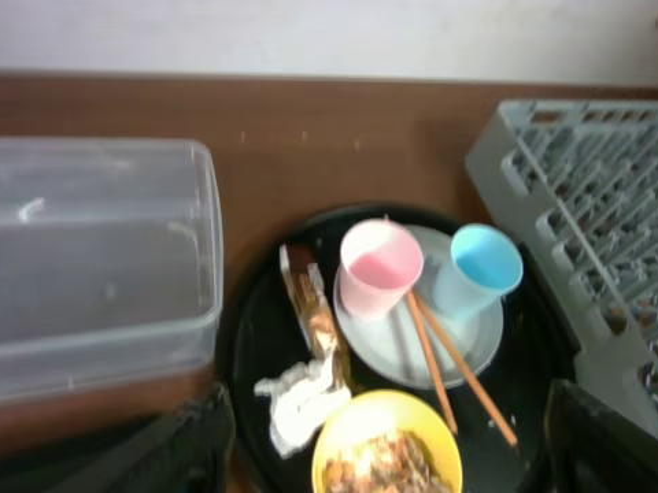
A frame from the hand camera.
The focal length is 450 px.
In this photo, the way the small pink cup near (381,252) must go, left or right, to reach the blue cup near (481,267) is right.
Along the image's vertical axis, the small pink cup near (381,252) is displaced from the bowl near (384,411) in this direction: up.
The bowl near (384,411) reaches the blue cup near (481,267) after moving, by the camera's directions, 10.2 centimeters right, 12.4 centimeters up and 8.2 centimeters forward.
